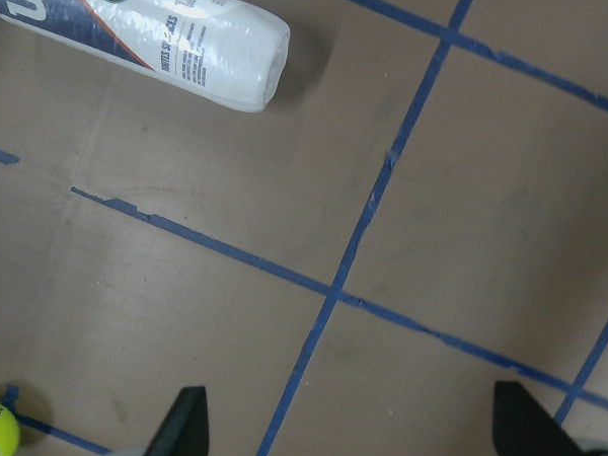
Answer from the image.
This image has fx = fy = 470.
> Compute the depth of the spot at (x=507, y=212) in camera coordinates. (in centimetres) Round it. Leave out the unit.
40
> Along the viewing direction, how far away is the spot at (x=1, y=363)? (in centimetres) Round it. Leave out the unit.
46
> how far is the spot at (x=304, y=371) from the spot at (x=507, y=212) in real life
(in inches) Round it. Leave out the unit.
9
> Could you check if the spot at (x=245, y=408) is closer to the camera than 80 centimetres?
yep
